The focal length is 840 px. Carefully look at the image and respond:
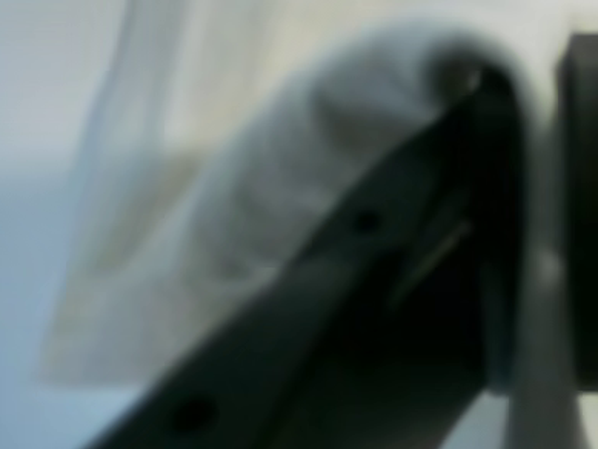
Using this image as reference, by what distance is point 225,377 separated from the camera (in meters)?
0.07

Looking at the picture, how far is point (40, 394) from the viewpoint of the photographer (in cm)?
19.0

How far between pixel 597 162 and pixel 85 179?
134mm

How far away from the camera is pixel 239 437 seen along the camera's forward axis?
67mm

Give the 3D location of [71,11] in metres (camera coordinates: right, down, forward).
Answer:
(-0.048, -0.049, 0.209)

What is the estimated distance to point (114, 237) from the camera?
0.642ft

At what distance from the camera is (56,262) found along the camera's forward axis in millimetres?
197

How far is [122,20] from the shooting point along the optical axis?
20.8 cm

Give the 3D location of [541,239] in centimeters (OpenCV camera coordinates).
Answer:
(2.8, 0.2, 9.5)

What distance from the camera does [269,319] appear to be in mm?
79

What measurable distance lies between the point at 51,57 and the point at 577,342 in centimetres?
14.9

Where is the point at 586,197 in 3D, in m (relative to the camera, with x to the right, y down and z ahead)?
(0.032, -0.003, 0.090)

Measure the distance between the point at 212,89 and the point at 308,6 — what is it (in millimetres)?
29

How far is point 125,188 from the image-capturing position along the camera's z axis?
0.652 feet

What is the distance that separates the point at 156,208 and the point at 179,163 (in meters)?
0.01

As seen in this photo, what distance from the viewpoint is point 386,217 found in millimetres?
89
